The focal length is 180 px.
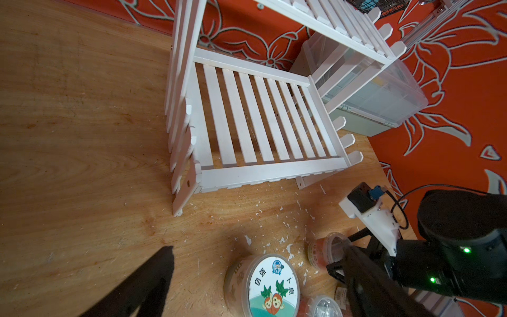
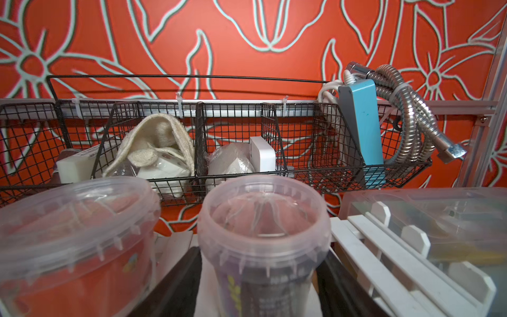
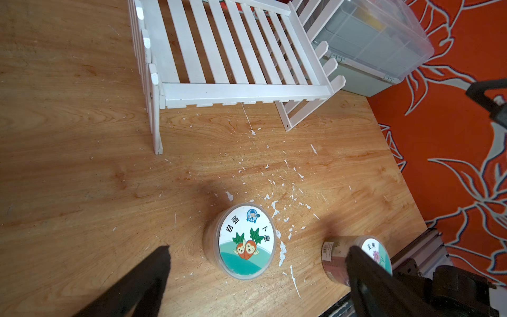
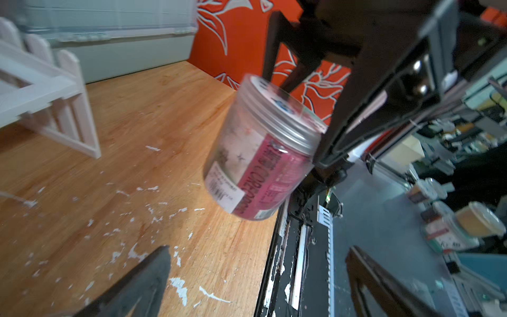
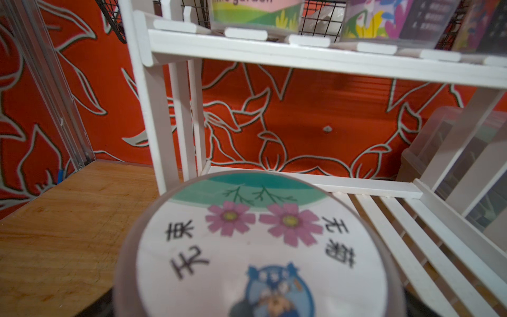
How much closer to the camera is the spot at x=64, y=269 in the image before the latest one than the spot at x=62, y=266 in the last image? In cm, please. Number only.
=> 3.4
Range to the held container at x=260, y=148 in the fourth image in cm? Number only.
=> 12.3
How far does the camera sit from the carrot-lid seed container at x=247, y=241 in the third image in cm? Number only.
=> 22.2
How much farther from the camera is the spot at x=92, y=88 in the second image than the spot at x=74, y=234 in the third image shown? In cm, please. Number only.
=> 9.4
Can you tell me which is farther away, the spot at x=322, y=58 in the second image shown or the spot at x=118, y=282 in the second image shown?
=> spot at x=322, y=58 in the second image shown
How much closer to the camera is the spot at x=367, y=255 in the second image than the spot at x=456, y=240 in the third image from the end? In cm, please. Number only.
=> 39.8
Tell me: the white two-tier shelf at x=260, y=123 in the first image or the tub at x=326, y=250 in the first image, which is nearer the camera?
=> white two-tier shelf
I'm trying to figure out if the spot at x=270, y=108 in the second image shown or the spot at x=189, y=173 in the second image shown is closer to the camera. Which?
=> spot at x=189, y=173 in the second image shown
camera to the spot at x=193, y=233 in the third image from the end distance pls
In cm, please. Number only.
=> 27.5
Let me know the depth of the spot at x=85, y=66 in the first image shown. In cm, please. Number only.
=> 32.4
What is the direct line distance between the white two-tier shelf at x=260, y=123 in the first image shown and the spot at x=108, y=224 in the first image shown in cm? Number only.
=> 25.3
